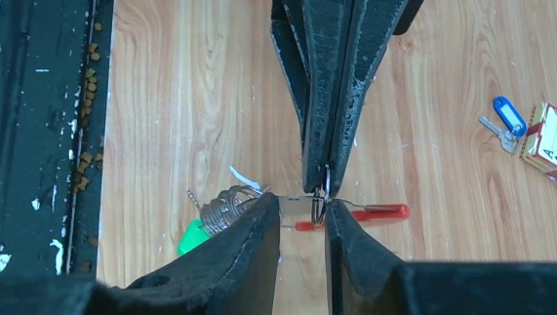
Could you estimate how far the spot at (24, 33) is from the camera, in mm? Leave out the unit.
349
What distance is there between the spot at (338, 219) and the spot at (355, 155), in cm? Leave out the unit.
27.2
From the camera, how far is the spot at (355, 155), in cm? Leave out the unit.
38.1
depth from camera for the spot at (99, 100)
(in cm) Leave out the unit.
36.5
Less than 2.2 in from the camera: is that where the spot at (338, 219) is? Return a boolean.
False
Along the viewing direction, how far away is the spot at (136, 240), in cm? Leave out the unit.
32.9
